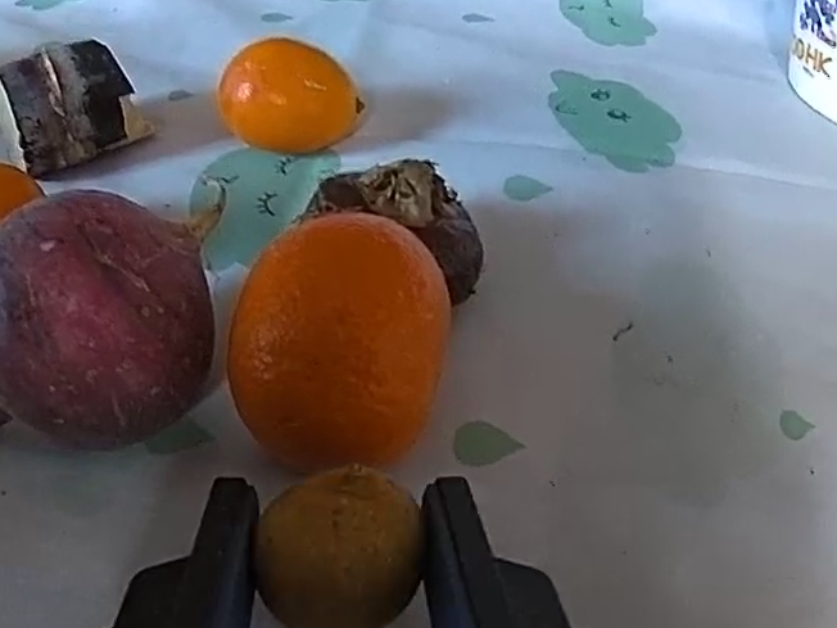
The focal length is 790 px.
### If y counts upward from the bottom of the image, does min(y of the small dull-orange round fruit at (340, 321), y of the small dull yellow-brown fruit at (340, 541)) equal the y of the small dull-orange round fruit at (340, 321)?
no

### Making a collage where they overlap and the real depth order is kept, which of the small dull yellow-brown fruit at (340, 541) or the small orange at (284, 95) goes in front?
the small dull yellow-brown fruit

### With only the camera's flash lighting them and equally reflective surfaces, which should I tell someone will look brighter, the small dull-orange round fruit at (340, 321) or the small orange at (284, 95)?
the small dull-orange round fruit

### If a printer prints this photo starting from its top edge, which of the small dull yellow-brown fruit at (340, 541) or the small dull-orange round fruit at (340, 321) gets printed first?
the small dull-orange round fruit

